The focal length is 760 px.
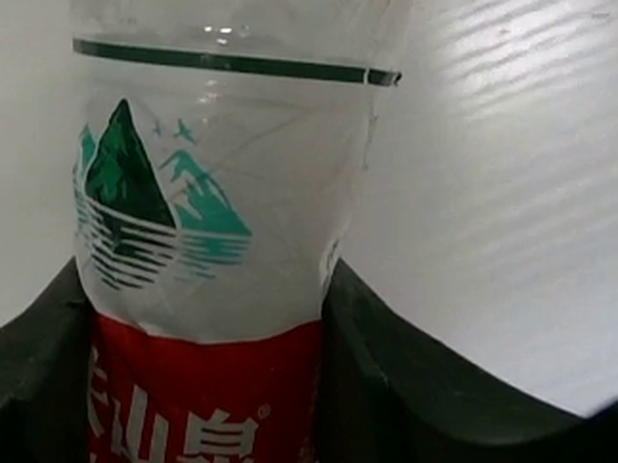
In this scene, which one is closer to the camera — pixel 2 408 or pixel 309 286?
pixel 2 408

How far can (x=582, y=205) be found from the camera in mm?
214

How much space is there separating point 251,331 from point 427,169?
0.121 metres

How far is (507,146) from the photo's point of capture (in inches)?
8.34

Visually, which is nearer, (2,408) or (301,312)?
(2,408)

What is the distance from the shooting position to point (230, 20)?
108 mm

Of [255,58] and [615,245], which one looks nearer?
[255,58]

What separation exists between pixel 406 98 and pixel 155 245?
0.124 metres

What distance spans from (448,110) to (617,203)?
52 millimetres

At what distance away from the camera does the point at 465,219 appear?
8.59 inches

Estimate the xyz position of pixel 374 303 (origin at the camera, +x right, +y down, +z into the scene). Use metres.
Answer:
(0.010, 0.011, 0.120)

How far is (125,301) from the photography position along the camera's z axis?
10.5 centimetres

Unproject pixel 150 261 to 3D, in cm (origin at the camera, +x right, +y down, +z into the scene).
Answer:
(-2.2, 0.4, 10.4)

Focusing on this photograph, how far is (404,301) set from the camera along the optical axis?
22.6 cm

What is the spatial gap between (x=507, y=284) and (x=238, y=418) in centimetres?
13.3

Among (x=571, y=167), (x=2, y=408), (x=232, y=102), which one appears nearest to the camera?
(x=2, y=408)

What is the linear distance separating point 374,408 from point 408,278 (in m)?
0.146

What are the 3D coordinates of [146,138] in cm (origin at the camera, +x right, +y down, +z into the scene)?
(-2.2, -1.3, 10.1)

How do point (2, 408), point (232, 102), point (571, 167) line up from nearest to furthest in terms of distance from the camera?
point (2, 408)
point (232, 102)
point (571, 167)

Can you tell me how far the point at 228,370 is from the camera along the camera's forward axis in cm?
10.5

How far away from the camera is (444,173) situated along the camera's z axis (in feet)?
0.706

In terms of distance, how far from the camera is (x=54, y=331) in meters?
0.099

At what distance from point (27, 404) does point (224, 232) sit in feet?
0.122
